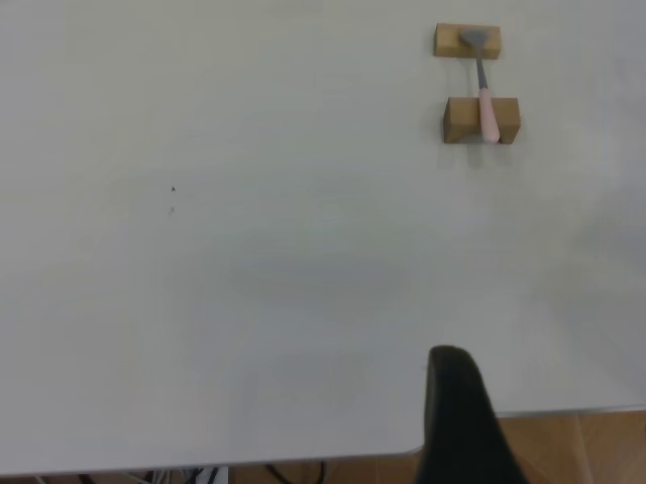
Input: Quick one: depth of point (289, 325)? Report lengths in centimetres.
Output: 48.9
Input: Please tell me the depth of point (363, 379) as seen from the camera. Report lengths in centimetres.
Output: 47.0
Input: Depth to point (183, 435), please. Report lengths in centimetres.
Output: 45.4
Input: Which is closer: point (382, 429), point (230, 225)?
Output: point (382, 429)
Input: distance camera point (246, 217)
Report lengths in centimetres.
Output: 53.1
